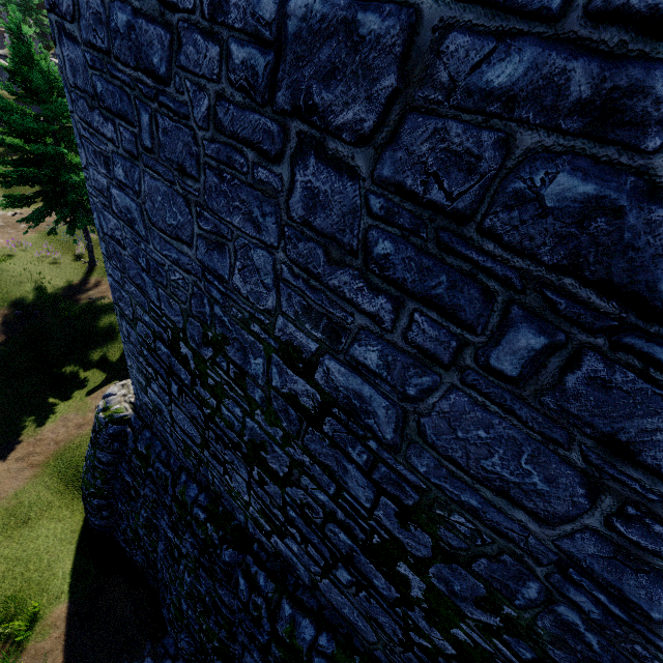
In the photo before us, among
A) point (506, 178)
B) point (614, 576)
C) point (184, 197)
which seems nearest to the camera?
point (506, 178)

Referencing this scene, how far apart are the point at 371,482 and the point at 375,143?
249 centimetres

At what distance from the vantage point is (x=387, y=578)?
3193 millimetres

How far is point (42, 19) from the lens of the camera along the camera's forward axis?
34.2 meters

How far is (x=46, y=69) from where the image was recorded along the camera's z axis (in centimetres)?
1373

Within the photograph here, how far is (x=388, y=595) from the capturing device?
3.30 m

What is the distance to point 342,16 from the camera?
5.16 ft

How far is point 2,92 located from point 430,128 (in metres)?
52.7

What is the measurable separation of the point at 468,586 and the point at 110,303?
65.1 ft

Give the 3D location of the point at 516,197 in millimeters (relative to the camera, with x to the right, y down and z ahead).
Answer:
(778, -565, 1396)

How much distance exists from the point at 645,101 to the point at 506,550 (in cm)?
240

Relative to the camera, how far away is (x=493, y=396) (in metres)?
1.79

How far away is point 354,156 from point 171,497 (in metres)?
7.26

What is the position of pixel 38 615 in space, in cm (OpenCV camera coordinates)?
(-715, 694, 809)

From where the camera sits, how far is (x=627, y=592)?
5.64 feet

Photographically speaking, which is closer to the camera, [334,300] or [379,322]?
[379,322]

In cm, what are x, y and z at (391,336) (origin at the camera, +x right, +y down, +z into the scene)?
(38, 3, 209)

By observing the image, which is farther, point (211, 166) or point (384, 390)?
point (211, 166)

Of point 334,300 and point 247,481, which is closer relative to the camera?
point 334,300

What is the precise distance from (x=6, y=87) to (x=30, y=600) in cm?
1835

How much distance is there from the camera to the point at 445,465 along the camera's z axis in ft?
7.20

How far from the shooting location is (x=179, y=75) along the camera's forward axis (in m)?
2.45

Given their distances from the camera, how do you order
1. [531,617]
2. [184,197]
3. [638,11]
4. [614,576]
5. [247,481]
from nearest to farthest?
[638,11] → [614,576] → [531,617] → [184,197] → [247,481]
